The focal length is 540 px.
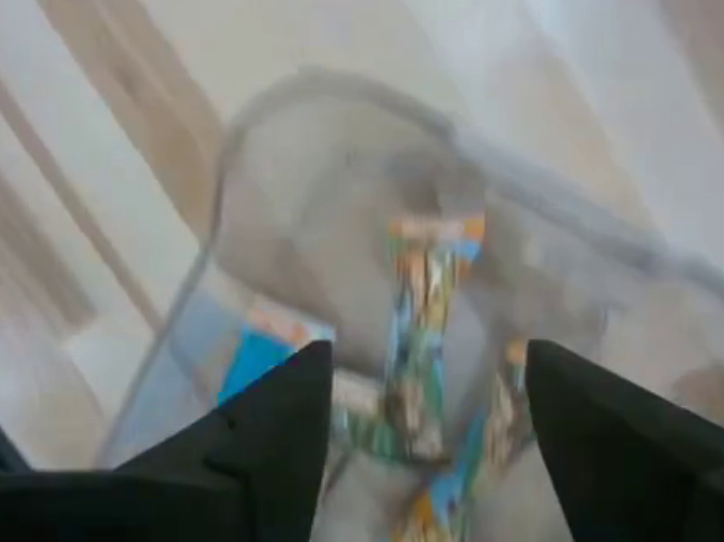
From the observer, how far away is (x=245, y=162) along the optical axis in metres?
0.246

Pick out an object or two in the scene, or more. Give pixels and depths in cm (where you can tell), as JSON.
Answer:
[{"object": "blue bar", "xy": [253, 366]}, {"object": "multicoloured bar", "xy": [423, 341], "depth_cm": 22.5}]

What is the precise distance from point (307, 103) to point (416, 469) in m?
0.174

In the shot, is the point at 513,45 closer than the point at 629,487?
No

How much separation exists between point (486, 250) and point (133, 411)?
190mm

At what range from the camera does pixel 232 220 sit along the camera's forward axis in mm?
252

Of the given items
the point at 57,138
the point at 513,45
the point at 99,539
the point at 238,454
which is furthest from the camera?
the point at 57,138

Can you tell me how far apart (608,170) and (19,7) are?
27.0 centimetres

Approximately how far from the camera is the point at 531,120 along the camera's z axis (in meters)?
0.233

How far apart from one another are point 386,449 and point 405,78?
16.5cm

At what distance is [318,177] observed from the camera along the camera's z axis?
245mm

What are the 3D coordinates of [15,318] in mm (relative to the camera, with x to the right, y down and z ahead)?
(-169, 23, 269)

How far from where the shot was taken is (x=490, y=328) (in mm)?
251

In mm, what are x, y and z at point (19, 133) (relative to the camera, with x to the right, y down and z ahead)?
(-157, -63, 252)

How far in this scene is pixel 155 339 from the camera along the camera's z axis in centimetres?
26.5

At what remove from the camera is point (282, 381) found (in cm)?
8.5

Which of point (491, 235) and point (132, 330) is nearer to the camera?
point (491, 235)

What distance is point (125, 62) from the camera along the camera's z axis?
9.55 inches
